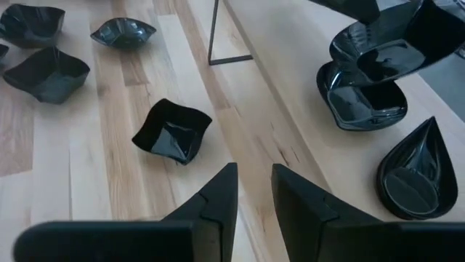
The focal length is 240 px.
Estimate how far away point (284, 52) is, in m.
0.279
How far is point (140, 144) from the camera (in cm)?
31.8
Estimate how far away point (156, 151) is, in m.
0.335
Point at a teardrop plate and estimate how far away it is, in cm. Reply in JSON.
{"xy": [417, 175], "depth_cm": 19.4}
